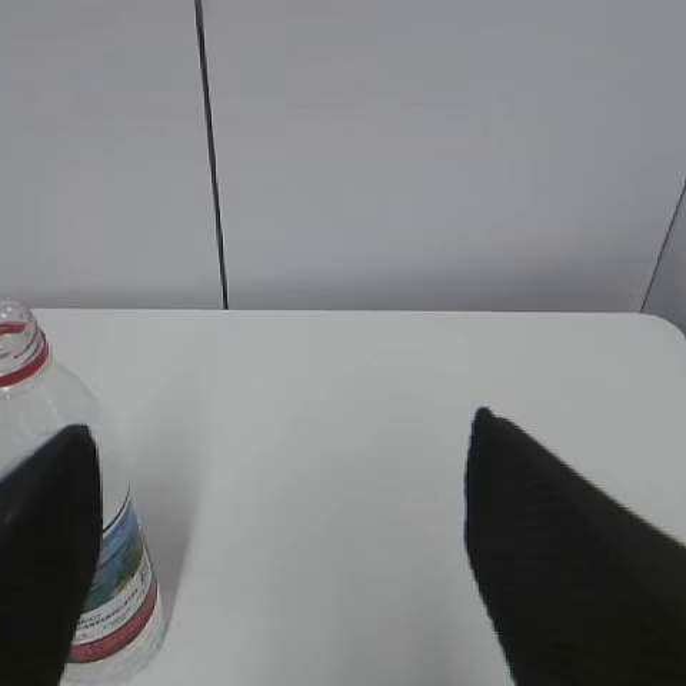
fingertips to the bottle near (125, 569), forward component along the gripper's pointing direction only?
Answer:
14.7 cm
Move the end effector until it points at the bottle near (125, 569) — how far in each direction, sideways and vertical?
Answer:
6.9 cm to the left, 16.4 cm down
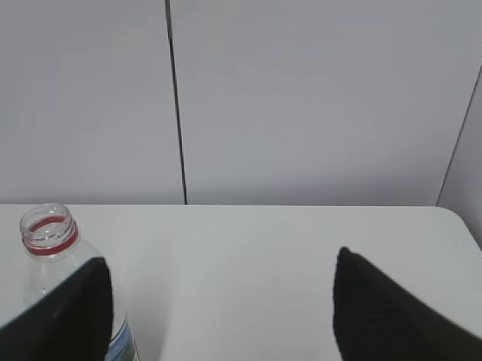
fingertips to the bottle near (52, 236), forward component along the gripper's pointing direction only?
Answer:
12.2 cm
